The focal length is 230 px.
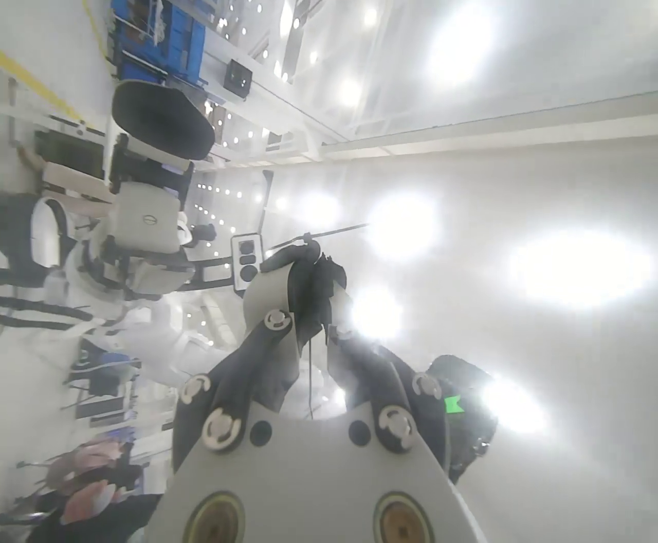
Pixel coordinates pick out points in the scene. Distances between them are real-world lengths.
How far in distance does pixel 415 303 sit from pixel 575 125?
5.606 feet

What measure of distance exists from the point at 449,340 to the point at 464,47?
103.98 inches

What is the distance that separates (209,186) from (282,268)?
745.7 cm

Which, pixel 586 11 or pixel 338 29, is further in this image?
pixel 338 29

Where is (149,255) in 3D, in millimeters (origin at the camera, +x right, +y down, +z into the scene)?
(-122, -10, 168)

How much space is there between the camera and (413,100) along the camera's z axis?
8.197ft

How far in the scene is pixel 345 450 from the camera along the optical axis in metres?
0.06

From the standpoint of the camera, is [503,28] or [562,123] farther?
[503,28]

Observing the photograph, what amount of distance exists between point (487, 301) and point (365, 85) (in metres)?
3.07

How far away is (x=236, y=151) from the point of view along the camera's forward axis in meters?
5.88

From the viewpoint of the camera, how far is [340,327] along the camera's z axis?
9.5cm

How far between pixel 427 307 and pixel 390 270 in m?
0.60

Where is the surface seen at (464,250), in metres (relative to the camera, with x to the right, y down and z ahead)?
(1.351, -0.173, 2.090)

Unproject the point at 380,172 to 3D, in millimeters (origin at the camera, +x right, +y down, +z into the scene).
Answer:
(838, -1271, 2983)

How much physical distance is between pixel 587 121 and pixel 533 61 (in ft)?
2.48

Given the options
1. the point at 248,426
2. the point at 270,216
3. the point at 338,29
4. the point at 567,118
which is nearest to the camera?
the point at 248,426

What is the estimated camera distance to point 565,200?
63.41 inches

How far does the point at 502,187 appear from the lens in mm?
1930

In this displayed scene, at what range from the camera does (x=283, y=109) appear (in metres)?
3.32

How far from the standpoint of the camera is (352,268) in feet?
10.68

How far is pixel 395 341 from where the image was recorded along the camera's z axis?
8.549 ft

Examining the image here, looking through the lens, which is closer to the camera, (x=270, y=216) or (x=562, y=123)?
(x=562, y=123)

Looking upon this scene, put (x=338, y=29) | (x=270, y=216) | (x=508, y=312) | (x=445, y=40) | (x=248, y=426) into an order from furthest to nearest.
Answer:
(x=270, y=216) → (x=338, y=29) → (x=445, y=40) → (x=508, y=312) → (x=248, y=426)
